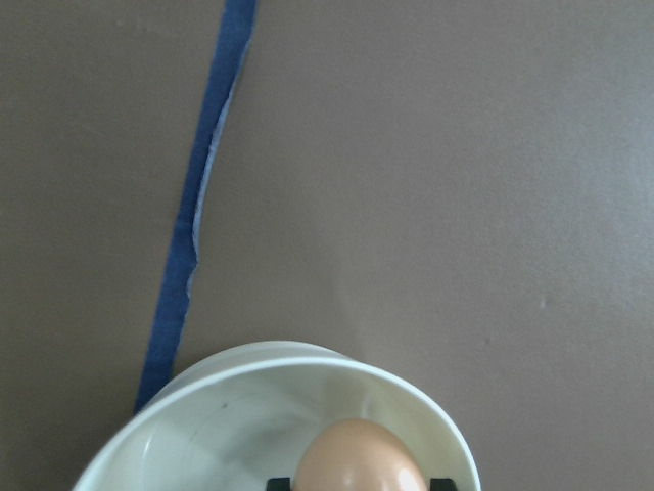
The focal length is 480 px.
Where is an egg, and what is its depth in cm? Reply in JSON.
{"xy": [355, 455], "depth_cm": 14.9}
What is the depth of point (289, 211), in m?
0.155
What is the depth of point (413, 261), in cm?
16.8
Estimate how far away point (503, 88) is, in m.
0.166
